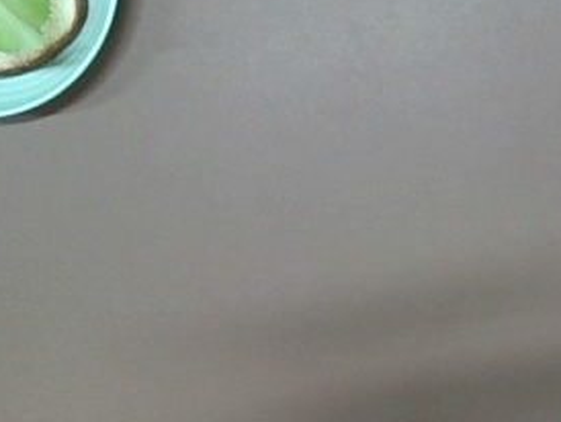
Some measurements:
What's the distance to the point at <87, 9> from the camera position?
About 21.7 inches

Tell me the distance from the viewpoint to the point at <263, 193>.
About 21.8 inches

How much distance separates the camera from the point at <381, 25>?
About 20.6 inches

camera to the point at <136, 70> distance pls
About 22.0 inches

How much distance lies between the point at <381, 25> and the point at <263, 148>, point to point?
About 4.5 inches

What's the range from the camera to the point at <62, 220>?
About 22.9 inches

